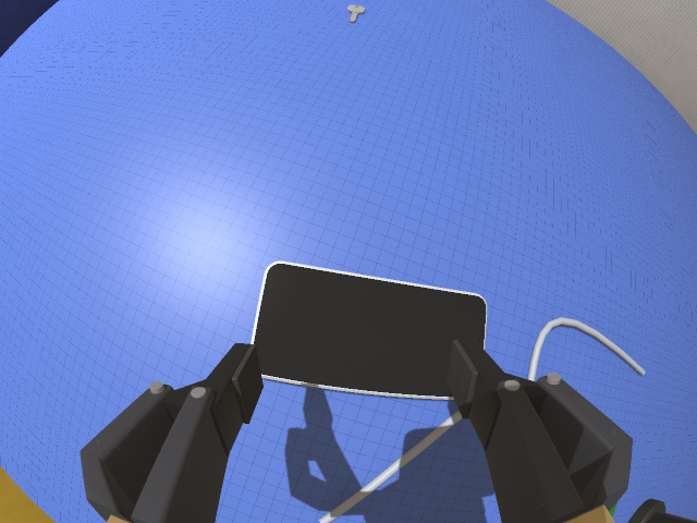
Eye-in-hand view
the key at pixel x=355, y=11 depth value = 26.8 cm.
the phone at pixel x=361, y=331 depth from viewpoint = 17.2 cm.
depth to the spot at x=231, y=69 = 22.7 cm.
the spot at x=382, y=155 distance from lens = 21.6 cm.
the spot at x=664, y=355 or the spot at x=90, y=34 in front = The spot at x=664, y=355.
